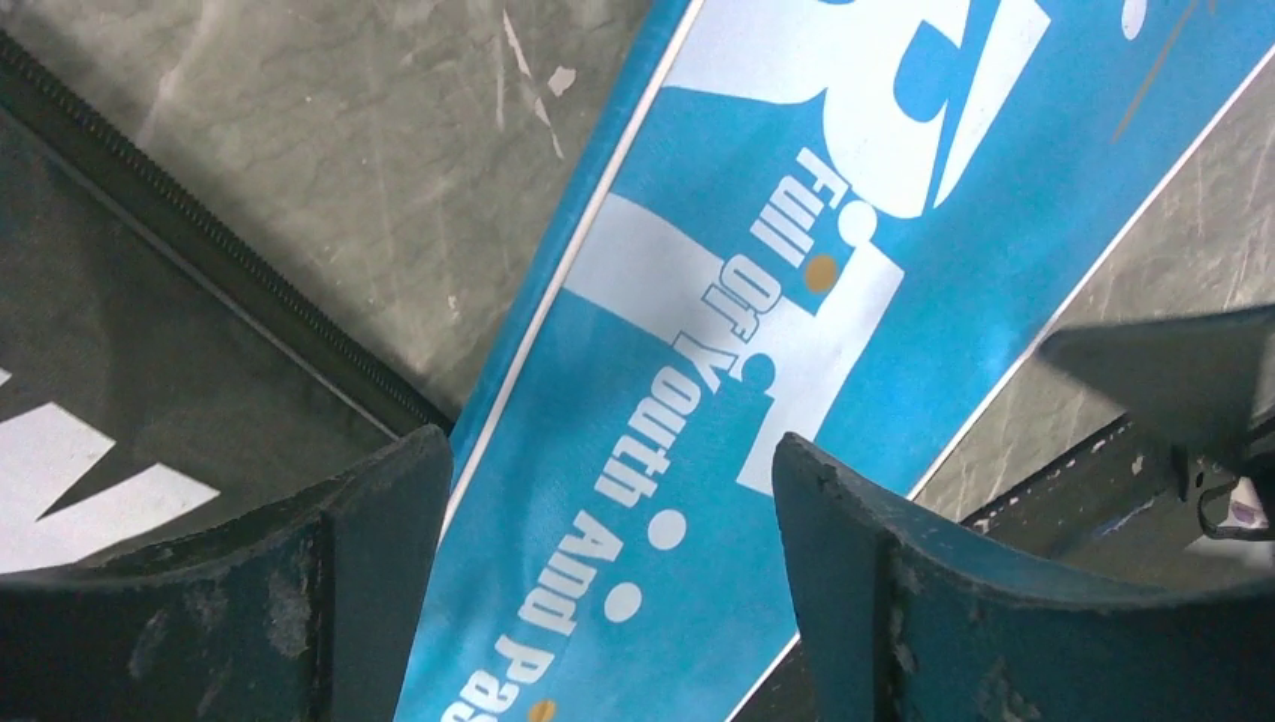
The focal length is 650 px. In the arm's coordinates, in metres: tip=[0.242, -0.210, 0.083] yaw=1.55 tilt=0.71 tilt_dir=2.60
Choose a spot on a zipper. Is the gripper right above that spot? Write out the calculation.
Zipper: pixel (50, 112)
Where the gripper would land: (574, 405)
Gap right in the image ≈ -0.106 m
Gap up in the image ≈ 0.070 m
Image right, in the arm's axes = (cos(yaw), sin(yaw)) = (cos(1.55), sin(1.55)) = (0.021, 1.000)
Image up, in the arm's axes = (-sin(yaw), cos(yaw)) = (-1.000, 0.021)
Move = gap right × image right + gap up × image up = -0.106 × (0.021, 1.000) + 0.070 × (-1.000, 0.021) = (-0.072, -0.105) m
New position = tip + move = (0.242, -0.210) + (-0.072, -0.105) = (0.170, -0.315) m
Length of the move = √((-0.072)² + (-0.105)²) = 0.127 m
Lined up (within 0.02 m)? 0.127 ≥ 0.02, so no
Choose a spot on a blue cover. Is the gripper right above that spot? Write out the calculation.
Blue cover: pixel (874, 166)
Where the gripper would land: (574, 405)
Gap right in the image ≈ 0.093 m
Gap up in the image ≈ 0.062 m
Image right, in the arm's axes = (cos(yaw), sin(yaw)) = (cos(1.55), sin(1.55)) = (0.021, 1.000)
Image up, in the arm's axes = (-sin(yaw), cos(yaw)) = (-1.000, 0.021)
Move = gap right × image right + gap up × image up = 0.093 × (0.021, 1.000) + 0.062 × (-1.000, 0.021) = (-0.060, 0.094) m
New position = tip + move = (0.242, -0.210) + (-0.060, 0.094) = (0.182, -0.116) m
Length of the move = √((-0.060)² + 0.094²) = 0.112 m
Lined up (within 0.02 m)? 0.112 ≥ 0.02, so no
